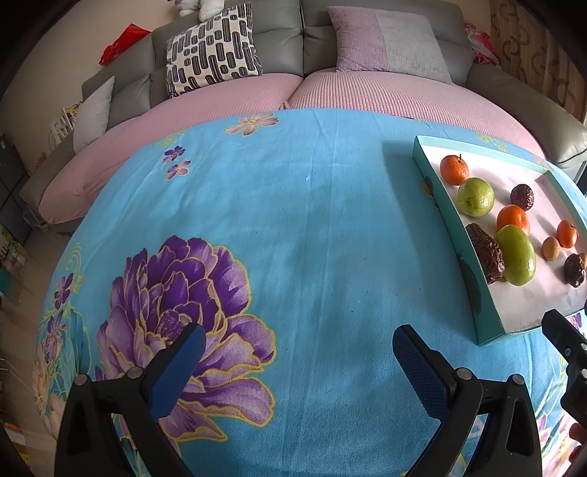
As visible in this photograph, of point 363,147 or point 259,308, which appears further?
point 363,147

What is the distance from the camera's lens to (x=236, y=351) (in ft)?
0.431

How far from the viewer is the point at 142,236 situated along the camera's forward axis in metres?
0.195

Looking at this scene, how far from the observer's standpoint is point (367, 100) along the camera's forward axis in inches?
13.59

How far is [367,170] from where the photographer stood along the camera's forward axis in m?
0.213

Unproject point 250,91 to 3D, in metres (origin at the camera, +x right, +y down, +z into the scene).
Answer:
(-0.122, -0.436, 0.458)

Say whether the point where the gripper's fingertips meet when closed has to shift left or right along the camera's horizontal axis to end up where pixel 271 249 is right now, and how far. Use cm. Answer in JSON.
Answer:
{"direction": "left", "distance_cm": 1.9}

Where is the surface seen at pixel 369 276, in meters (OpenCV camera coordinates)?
(0.049, 0.012, 0.148)

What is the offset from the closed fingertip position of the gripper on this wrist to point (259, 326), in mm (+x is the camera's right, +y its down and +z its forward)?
(-24, 9, 8)

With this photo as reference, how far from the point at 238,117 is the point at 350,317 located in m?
0.366

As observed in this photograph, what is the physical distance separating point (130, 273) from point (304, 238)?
166 mm

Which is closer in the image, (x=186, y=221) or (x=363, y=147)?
(x=186, y=221)

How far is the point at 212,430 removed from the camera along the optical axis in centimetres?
10.1

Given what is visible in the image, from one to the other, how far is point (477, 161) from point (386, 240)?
205 millimetres

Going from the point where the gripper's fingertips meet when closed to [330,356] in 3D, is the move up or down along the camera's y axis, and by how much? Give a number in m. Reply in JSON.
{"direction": "down", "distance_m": 0.023}

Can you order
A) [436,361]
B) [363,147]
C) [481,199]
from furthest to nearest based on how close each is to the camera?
[363,147]
[481,199]
[436,361]

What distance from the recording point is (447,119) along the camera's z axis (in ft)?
1.005

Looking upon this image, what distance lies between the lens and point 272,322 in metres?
0.139

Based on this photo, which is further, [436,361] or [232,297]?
[232,297]

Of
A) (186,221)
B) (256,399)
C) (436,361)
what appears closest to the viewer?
(436,361)

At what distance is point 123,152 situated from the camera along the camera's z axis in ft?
1.443

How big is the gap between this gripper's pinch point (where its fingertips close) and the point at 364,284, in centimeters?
5.0

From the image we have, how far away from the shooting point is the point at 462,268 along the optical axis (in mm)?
139

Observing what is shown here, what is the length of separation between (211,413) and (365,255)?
150mm

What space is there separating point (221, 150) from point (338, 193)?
0.585 feet

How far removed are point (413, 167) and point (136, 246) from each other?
1.010 feet

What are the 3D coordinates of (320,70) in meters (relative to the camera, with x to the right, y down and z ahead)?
(0.082, -0.669, 0.594)
